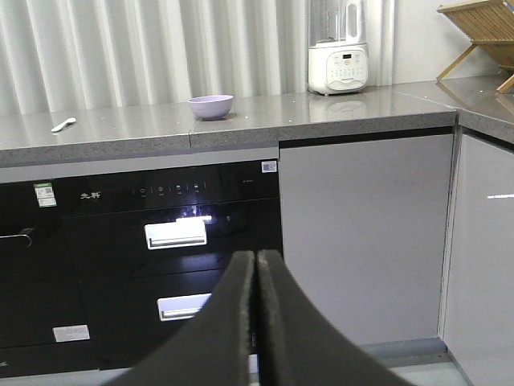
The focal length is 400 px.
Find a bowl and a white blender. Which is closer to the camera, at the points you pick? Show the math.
Bowl: pixel (211, 105), depth ≈ 112.8 cm
White blender: pixel (338, 49), depth ≈ 138.8 cm
Depths: 112.8 < 138.8
Closer to the camera: bowl
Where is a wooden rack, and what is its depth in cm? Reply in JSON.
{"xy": [482, 32], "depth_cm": 141.2}
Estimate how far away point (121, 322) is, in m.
1.209
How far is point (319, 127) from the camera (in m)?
1.024
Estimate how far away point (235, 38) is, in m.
1.575
